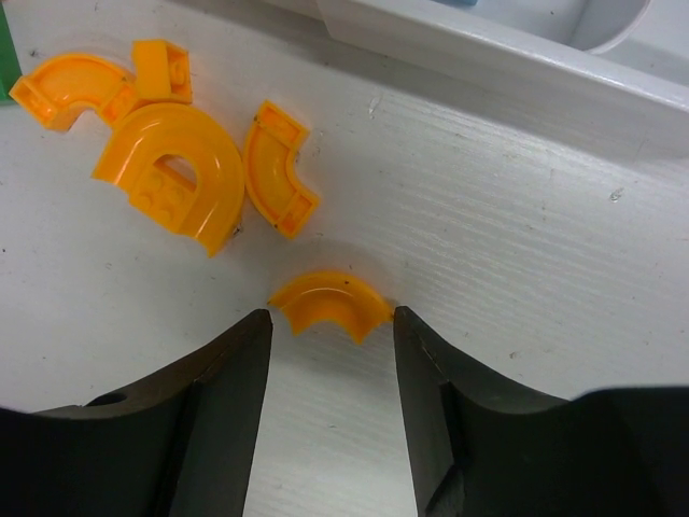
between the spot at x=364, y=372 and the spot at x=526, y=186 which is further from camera spot at x=364, y=372
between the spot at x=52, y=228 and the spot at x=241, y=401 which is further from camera spot at x=52, y=228
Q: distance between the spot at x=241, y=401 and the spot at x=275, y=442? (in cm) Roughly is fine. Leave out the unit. 8
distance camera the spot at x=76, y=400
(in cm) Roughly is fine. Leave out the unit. 17
